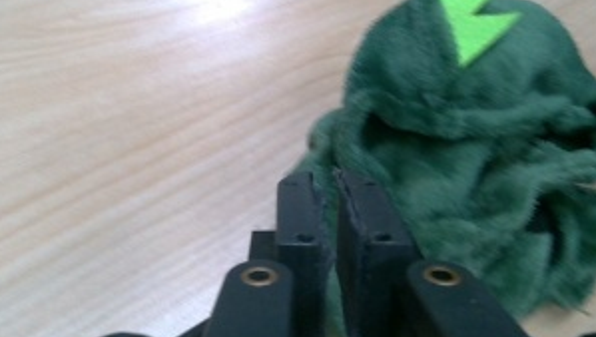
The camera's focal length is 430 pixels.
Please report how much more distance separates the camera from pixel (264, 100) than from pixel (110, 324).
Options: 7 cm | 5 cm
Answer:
7 cm
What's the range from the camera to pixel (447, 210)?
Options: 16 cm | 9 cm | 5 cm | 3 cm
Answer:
16 cm
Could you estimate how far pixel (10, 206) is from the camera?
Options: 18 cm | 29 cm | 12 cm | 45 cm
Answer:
18 cm
